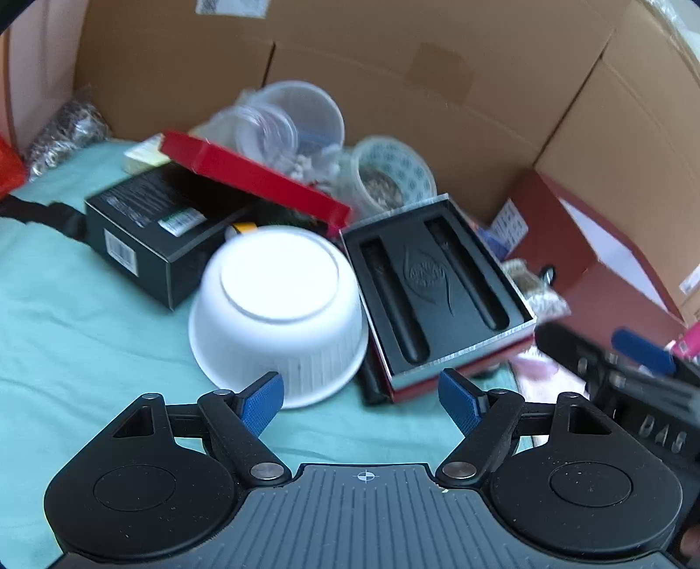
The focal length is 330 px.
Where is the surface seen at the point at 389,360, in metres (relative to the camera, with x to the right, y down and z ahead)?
(0.016, 0.038, 0.195)

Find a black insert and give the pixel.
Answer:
(432,288)

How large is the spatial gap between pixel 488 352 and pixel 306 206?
15.6 centimetres

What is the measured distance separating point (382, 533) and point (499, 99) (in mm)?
401

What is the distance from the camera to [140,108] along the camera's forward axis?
257 millimetres

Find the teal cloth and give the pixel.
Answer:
[65, 315]

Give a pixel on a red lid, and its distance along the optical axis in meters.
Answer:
(253, 179), 0.184 meters

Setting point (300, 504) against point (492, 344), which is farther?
point (492, 344)

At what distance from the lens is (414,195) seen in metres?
0.326

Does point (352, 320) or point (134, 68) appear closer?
point (352, 320)

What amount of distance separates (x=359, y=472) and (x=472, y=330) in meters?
0.156

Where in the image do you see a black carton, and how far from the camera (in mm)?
[148,236], 154 mm

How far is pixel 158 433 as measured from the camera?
66 mm

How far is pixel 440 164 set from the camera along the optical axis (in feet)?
1.194

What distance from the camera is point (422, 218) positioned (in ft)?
0.854

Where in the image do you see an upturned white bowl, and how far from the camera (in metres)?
(280, 315), 0.154 metres

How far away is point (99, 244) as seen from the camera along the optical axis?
0.553 ft

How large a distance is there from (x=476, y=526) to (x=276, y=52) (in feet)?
1.186

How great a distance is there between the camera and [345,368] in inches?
7.33

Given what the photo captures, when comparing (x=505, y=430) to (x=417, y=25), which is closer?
(x=505, y=430)

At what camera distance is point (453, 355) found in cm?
19.0

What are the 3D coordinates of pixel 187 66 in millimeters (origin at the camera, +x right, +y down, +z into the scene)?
(-179, -237, 237)
